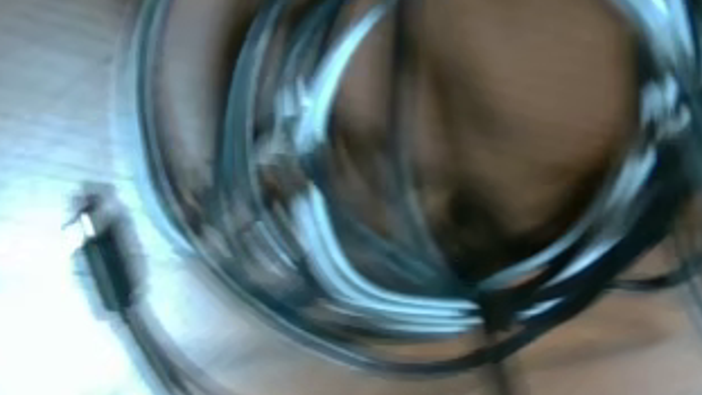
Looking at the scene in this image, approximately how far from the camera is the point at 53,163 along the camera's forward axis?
0.531 feet

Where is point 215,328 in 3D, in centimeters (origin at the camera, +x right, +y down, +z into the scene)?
(-3.7, 3.5, 19.4)

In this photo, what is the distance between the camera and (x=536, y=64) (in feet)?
0.613

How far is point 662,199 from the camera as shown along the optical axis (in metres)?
0.207

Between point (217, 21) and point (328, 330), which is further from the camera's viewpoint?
point (328, 330)

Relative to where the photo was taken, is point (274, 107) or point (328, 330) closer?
point (274, 107)

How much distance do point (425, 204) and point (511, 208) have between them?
2.6cm

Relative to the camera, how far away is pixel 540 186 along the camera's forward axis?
204 millimetres

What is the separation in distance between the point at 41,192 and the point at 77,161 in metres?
0.011

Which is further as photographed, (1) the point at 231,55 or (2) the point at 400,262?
(2) the point at 400,262

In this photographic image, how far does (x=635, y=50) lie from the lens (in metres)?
0.193

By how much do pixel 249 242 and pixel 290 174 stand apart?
0.069 feet

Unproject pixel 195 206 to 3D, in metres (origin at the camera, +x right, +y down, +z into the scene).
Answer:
(-0.038, 0.002, 0.177)

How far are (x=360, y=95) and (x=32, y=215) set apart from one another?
8.1 cm

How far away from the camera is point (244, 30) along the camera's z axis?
16.2cm

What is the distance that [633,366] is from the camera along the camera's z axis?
24.9 cm

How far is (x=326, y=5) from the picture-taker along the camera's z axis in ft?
0.539

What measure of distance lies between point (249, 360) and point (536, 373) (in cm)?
9.6

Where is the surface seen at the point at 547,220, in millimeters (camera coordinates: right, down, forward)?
(55, 7, 210)

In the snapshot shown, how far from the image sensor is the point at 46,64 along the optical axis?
0.500 feet

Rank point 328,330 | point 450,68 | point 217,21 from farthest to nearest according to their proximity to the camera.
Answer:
point 328,330, point 450,68, point 217,21

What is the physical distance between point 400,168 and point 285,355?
0.063 meters

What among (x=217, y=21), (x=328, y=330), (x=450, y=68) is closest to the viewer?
(x=217, y=21)
